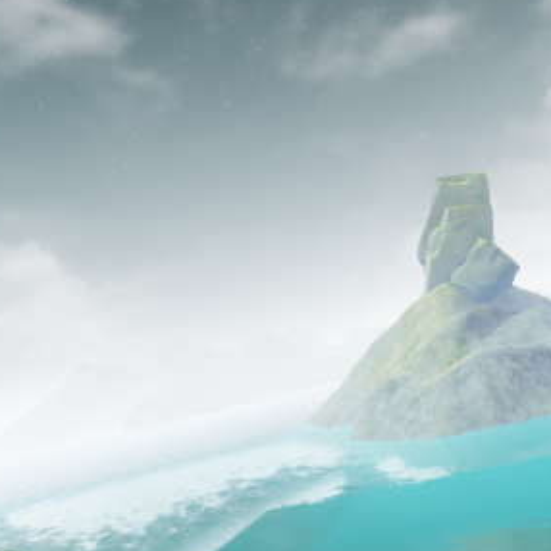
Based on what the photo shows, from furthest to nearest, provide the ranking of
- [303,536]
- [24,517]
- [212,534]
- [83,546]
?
1. [24,517]
2. [83,546]
3. [212,534]
4. [303,536]

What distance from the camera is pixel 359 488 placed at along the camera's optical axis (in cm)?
4116

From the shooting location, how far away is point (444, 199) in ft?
243

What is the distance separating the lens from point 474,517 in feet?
103

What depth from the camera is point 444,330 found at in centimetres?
5046

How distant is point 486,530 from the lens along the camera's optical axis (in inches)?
1198

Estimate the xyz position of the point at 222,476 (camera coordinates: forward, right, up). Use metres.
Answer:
(71.54, -5.63, -23.53)

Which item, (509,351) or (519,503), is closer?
(519,503)

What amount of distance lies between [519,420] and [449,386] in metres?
5.78

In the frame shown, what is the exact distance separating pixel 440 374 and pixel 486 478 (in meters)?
12.8

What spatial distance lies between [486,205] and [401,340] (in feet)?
64.1

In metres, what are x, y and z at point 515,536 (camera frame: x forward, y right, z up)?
(29.00, 12.04, -13.07)

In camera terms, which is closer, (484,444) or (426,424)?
(484,444)

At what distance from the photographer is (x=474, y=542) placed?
1191 inches

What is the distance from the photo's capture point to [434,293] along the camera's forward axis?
6768 cm

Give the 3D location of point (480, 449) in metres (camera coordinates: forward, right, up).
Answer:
(36.05, 12.69, -10.76)

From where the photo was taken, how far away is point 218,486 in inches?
2723

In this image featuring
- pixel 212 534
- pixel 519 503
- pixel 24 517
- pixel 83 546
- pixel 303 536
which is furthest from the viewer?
pixel 24 517

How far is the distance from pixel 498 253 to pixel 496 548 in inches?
1691

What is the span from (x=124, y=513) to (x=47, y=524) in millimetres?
14626

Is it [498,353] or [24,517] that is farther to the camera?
[24,517]

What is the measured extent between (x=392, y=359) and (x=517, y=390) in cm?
2763

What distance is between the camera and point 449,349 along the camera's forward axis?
158ft
